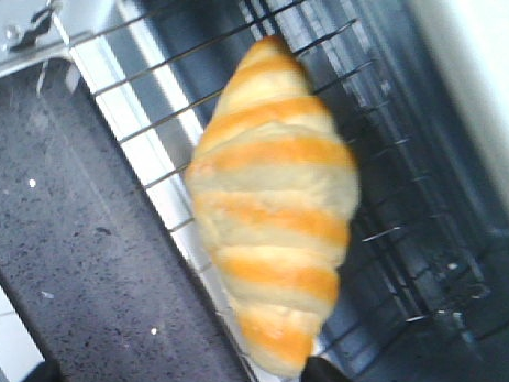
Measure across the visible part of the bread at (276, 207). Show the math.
Real size ≈ 7.2 cm
Edge pixels: (203, 238), (356, 175)
Size in pixels = √((356 − 203)² + (238 − 175)²) = 165 px
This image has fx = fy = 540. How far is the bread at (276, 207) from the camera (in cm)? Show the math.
Depth = focal length × real size / size in pixels = 540 × 7.2 / 165 = 23.6 cm
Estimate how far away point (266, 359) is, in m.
0.239
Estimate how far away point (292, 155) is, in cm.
22.3
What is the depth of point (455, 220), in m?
0.360
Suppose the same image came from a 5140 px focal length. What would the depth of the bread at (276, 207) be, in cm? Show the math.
Depth = focal length × real size / size in pixels = 5140 × 7.2 / 165 = 224.3 cm
